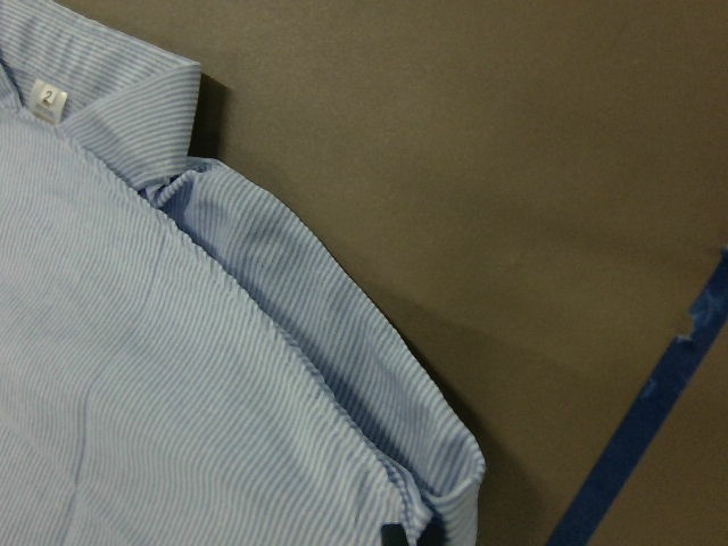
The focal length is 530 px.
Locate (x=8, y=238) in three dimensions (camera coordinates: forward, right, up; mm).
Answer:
(245, -167, 15)

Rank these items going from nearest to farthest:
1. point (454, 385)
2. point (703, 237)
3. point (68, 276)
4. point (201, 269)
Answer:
point (703, 237)
point (454, 385)
point (201, 269)
point (68, 276)

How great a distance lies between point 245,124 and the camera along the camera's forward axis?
22.1 cm

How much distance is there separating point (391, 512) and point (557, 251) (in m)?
0.099

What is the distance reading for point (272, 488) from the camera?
18.0 centimetres

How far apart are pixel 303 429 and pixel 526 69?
0.146 meters

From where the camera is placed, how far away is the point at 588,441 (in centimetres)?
17.1

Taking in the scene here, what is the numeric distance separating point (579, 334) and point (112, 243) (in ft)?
0.618

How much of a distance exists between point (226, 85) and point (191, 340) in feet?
0.356

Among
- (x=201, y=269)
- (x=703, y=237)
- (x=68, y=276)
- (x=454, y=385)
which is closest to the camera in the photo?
(x=703, y=237)

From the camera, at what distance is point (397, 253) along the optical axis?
196mm

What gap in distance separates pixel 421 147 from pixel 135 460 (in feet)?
0.544

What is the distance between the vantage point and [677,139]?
0.166 metres

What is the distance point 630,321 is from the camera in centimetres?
16.9

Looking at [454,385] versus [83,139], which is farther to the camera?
[83,139]

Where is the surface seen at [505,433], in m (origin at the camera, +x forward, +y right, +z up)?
(0.180, 0.048, -0.056)

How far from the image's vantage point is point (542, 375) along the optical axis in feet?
0.580

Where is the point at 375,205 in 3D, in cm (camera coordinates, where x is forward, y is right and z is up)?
(20.0, 0.4, 2.5)

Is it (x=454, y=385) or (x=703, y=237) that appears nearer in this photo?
(x=703, y=237)

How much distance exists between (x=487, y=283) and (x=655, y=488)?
8.3 cm

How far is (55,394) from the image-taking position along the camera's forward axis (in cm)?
22.9

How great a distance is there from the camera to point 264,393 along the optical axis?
0.190 m

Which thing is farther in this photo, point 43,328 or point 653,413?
point 43,328
